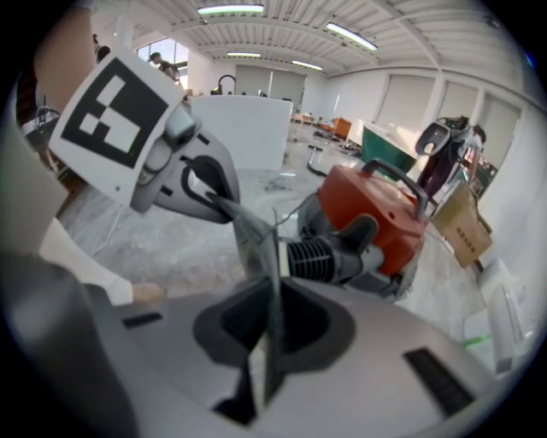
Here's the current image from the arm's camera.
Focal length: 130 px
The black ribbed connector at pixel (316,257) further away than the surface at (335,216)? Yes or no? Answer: no
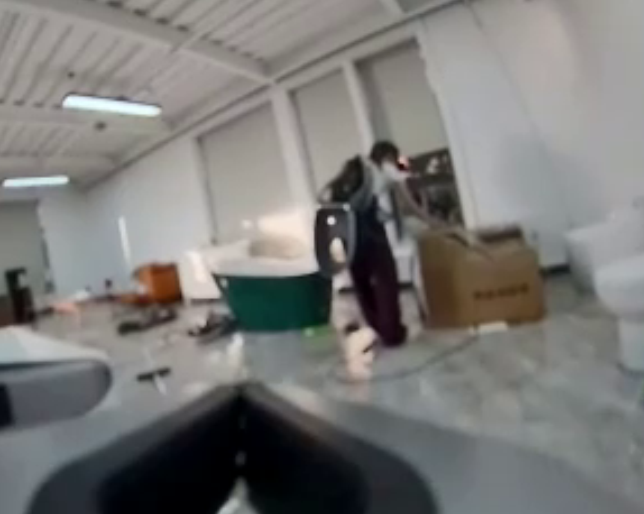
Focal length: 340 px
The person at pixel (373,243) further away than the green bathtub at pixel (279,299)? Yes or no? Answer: no
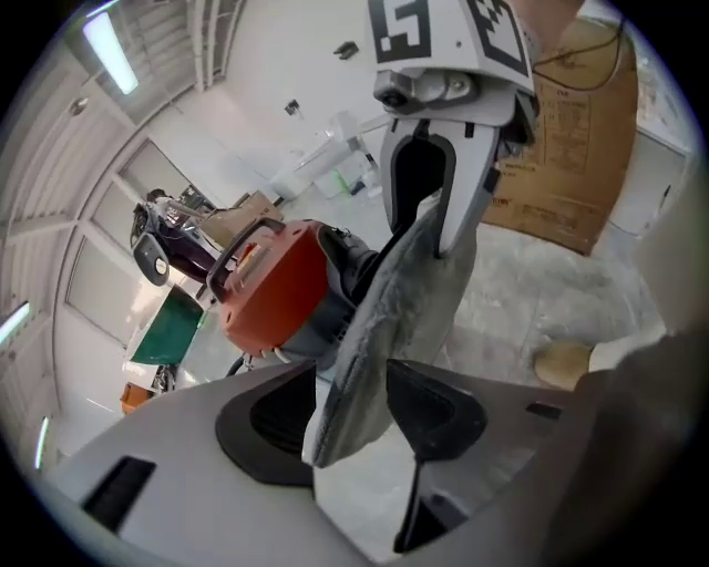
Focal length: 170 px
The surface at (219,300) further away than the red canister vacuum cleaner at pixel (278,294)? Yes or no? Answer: yes
